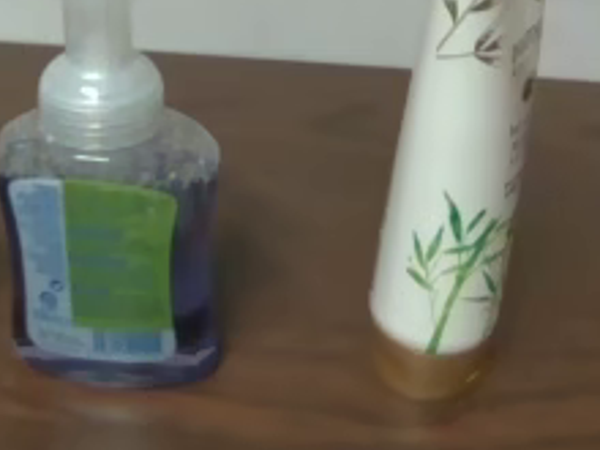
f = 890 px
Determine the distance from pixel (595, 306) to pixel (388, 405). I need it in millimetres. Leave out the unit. 120
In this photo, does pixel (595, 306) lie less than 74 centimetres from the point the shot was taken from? yes
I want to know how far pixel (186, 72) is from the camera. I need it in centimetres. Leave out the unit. 58.9
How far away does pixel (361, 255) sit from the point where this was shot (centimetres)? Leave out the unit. 43.1
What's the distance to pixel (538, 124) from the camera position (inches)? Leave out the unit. 22.0
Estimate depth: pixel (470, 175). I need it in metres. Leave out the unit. 0.287
